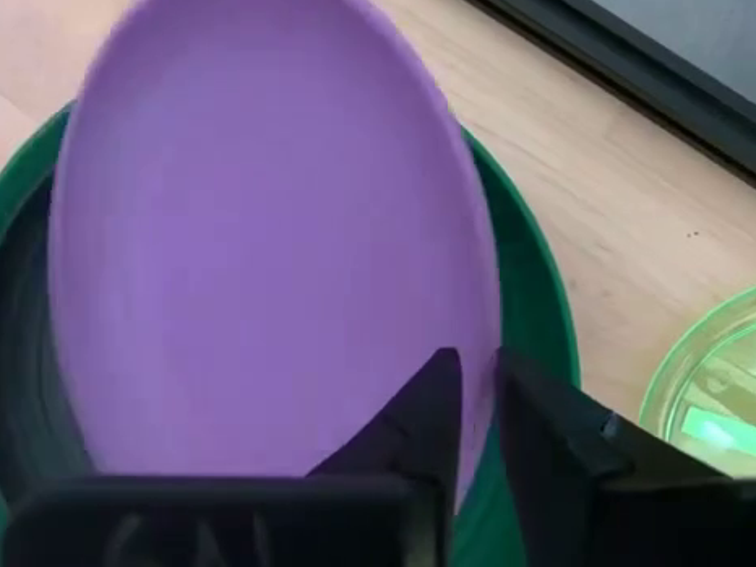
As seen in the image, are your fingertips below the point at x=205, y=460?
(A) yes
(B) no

B

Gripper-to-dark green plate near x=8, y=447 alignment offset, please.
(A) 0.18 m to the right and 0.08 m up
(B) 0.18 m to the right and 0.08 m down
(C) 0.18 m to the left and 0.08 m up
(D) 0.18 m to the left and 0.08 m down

D

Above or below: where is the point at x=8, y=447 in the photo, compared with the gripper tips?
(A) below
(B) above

A

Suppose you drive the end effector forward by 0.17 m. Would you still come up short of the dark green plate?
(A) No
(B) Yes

A

